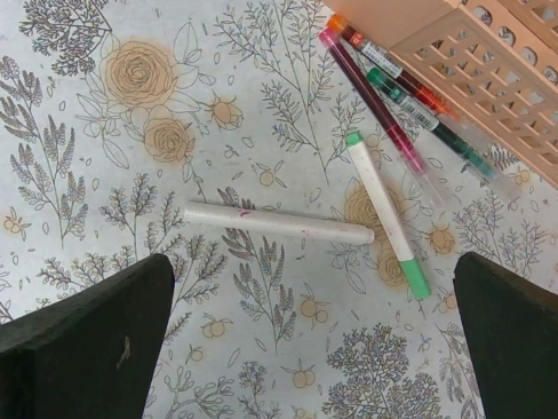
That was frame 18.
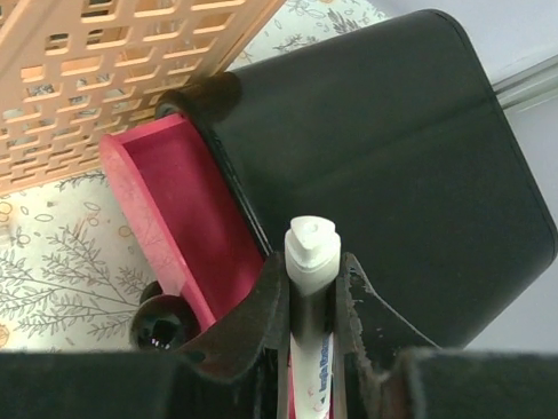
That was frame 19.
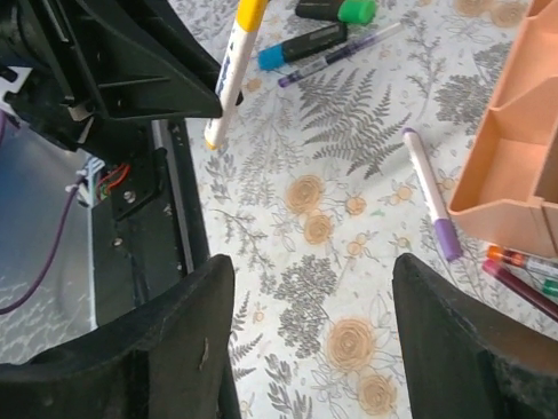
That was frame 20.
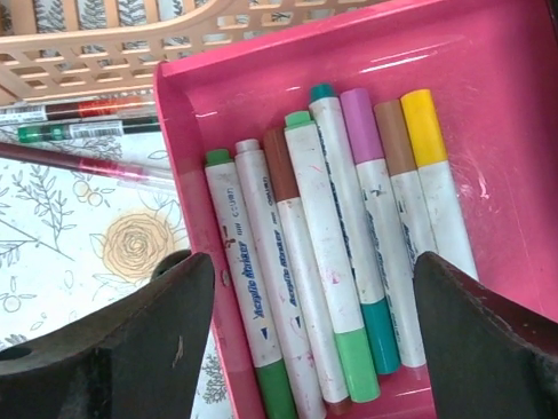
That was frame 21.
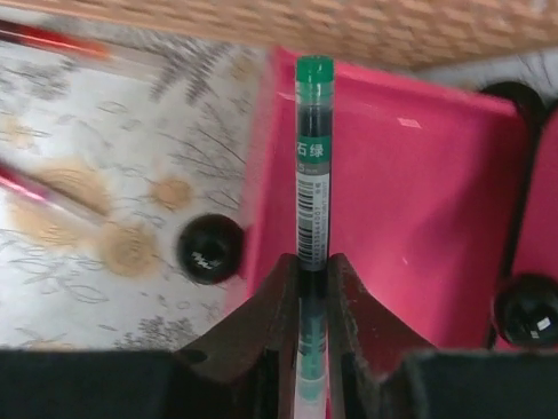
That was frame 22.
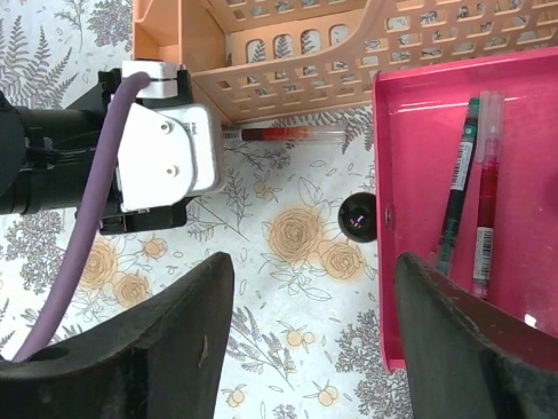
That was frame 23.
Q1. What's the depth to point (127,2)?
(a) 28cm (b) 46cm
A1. b

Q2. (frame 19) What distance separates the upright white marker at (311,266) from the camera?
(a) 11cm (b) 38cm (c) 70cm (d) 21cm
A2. a

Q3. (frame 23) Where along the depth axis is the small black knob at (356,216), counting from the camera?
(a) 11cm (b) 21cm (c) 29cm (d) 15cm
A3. c

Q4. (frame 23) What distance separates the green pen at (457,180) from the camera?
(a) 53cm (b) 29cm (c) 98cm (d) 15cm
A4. b

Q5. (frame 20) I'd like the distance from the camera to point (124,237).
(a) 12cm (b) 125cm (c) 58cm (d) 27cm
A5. c

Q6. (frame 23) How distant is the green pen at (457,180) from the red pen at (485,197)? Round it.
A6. 2cm

